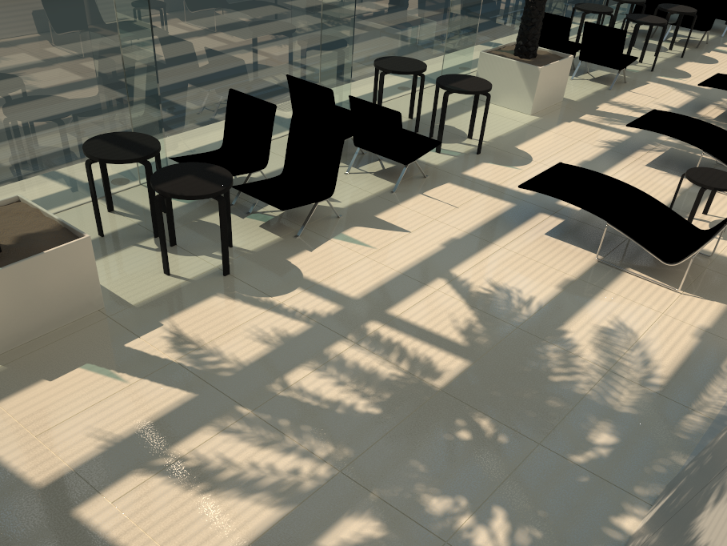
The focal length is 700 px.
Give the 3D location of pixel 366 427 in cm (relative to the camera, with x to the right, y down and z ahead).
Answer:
(2, 105, 468)

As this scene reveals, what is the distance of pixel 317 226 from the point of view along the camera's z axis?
7190 mm

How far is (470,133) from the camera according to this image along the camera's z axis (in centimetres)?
957

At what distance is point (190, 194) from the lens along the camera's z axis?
5.81m

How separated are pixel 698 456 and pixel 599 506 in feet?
2.12

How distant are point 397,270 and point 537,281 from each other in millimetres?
1290

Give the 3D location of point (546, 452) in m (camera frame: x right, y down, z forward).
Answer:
(1.24, 1.20, 4.58)

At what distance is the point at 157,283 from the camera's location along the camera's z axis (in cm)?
606

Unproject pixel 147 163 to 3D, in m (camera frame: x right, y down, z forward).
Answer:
(-1.92, -0.95, 6.41)

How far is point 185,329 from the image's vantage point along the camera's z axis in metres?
5.51

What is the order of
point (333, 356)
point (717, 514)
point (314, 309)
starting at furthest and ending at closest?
point (314, 309) → point (333, 356) → point (717, 514)

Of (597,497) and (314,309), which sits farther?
(314,309)

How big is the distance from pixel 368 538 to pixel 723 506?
2.04 meters

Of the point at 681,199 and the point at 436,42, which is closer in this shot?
the point at 681,199

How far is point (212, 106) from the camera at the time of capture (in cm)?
815

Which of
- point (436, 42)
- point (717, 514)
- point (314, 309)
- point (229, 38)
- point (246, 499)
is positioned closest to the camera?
point (717, 514)

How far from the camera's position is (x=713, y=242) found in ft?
24.6

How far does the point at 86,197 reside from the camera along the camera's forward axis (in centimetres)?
725

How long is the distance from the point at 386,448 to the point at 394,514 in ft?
1.84

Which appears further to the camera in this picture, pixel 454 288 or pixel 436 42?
pixel 436 42

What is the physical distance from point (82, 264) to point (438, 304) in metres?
2.90

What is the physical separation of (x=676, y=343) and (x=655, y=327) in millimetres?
247

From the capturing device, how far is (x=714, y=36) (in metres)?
15.8
